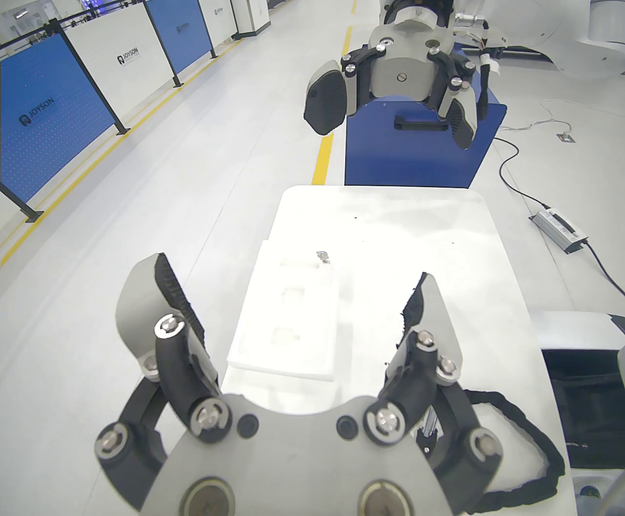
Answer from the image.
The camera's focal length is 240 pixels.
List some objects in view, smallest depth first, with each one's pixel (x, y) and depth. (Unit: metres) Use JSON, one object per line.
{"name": "white barrier panel", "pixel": [121, 50], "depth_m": 2.496}
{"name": "blue barrier panel", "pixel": [180, 25], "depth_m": 3.249}
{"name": "white barrier panel", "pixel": [218, 15], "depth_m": 4.088}

